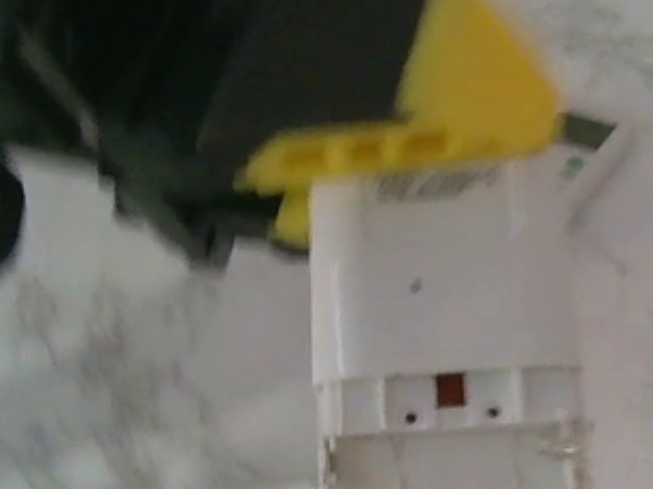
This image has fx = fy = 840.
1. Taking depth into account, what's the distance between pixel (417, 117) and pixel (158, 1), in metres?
0.056 metres
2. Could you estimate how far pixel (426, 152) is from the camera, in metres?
0.164 metres
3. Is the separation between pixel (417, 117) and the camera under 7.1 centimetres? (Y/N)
N
